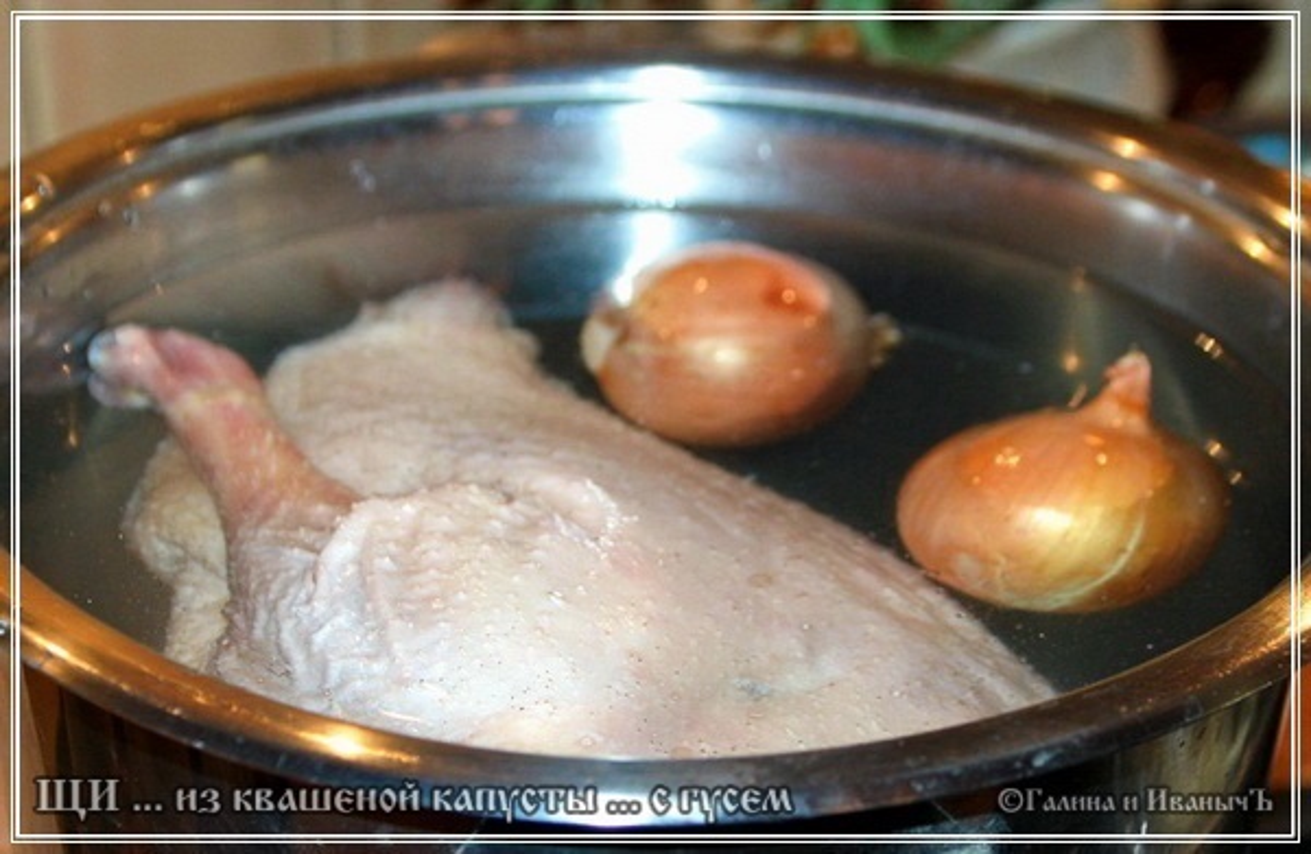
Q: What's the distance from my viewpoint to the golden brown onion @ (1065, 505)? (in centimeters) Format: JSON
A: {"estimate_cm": 58}
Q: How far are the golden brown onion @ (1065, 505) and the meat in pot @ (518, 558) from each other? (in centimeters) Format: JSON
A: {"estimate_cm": 12}
